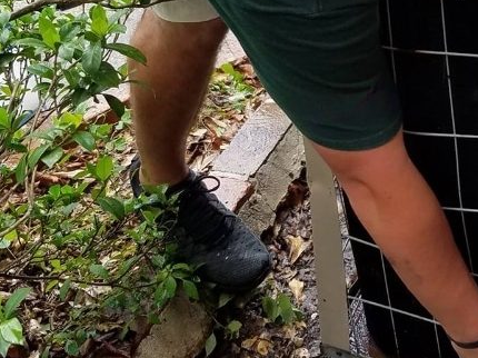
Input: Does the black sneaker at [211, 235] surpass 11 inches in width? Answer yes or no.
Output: no
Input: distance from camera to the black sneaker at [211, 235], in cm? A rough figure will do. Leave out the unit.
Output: 271
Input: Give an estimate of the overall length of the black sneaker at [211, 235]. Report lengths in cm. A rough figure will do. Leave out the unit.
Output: 31
